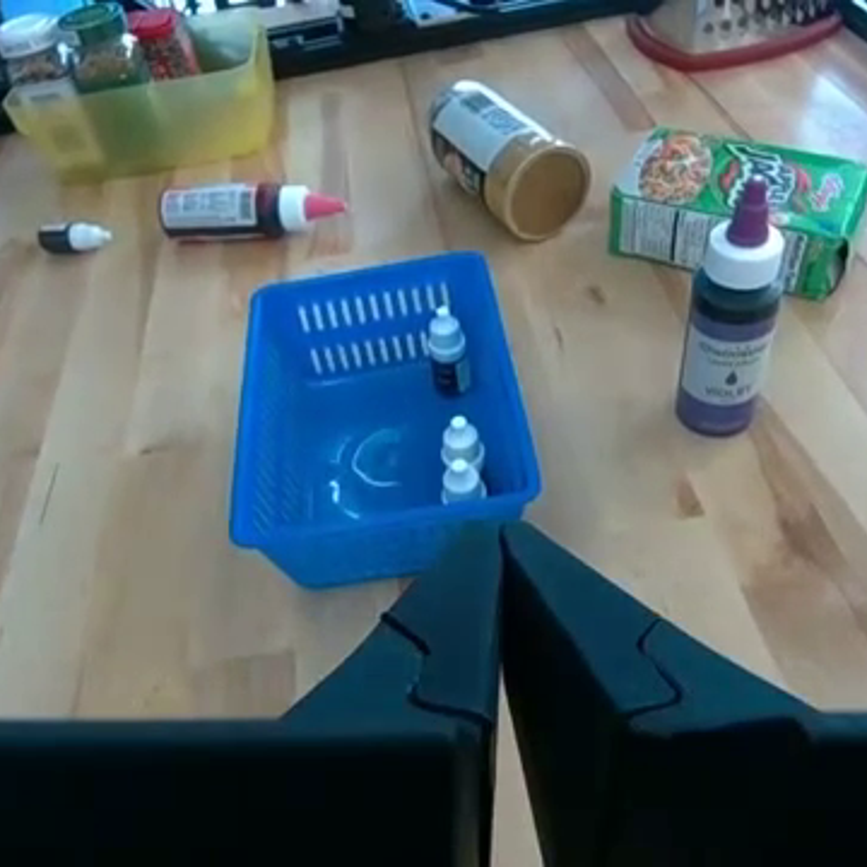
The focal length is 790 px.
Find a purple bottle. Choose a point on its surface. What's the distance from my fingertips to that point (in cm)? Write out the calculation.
Where the fingertips would meet: pixel (512, 561), depth: about 10.9 cm
Purple bottle: pixel (726, 326), depth: about 30.8 cm
Forward = object depth - fingertip depth = 30.8 - 10.9 = 19.9 cm
Right of the fingertips: about 10.4 cm
Down from the fingertips: about -5.8 cm
Straight-line distance = sqrt(forward^2 + right^2 + down^2) = sqrt(19.9^2 + 10.4^2 + (-5.8)^2) = 23.2 cm
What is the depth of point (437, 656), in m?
0.068
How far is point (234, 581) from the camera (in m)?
0.335
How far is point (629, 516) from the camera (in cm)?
33.2
